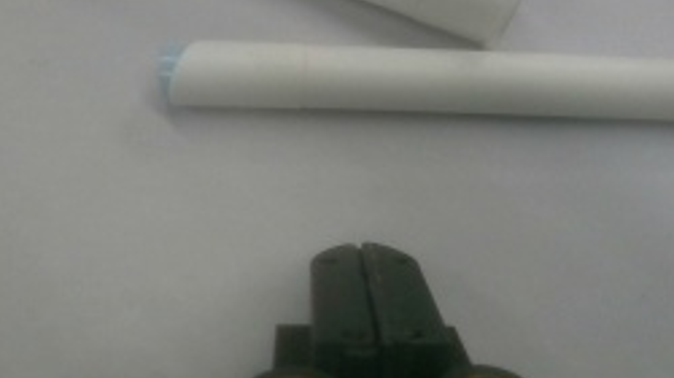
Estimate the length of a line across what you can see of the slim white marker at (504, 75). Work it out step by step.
True size ≈ 1.3 cm
Opposite edges: (503, 115), (505, 53)
Size in pixels = √((505 − 503)² + (115 − 53)²) = 62 px
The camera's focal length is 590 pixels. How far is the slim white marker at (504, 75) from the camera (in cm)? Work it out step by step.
Distance from the camera = focal length × true size / size in pixels = 590 × 1.3 / 62 = 12.4 cm
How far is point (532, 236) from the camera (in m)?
0.123
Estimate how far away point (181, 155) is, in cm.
12.0
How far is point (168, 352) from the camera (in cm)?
11.0
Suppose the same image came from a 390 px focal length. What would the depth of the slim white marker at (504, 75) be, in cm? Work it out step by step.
Distance from the camera = focal length × true size / size in pixels = 390 × 1.3 / 62 = 8.2 cm
